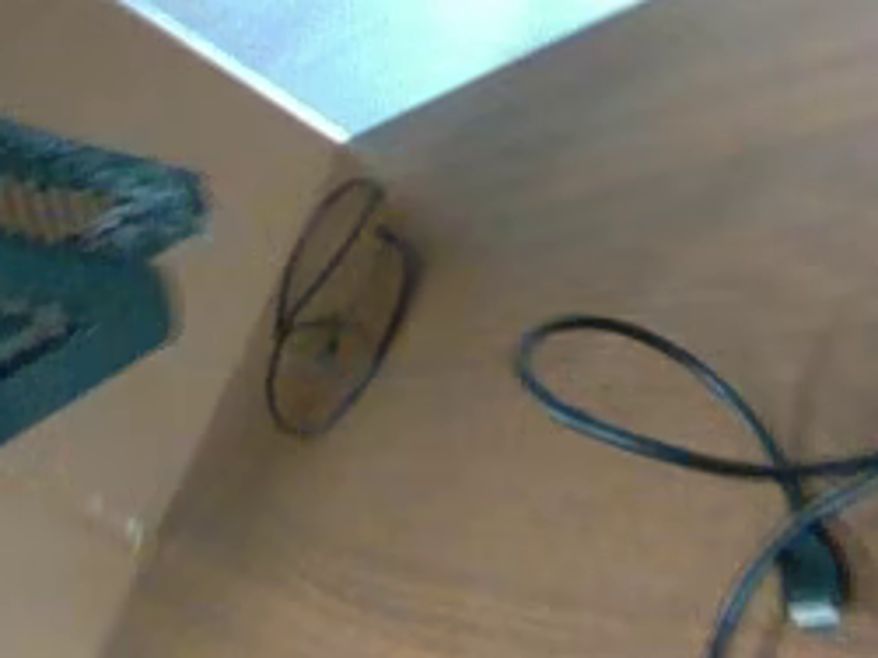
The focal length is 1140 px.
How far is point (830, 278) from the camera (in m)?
0.460
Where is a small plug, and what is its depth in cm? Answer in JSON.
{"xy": [813, 568], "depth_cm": 38.2}
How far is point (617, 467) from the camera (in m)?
0.520
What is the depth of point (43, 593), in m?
0.974
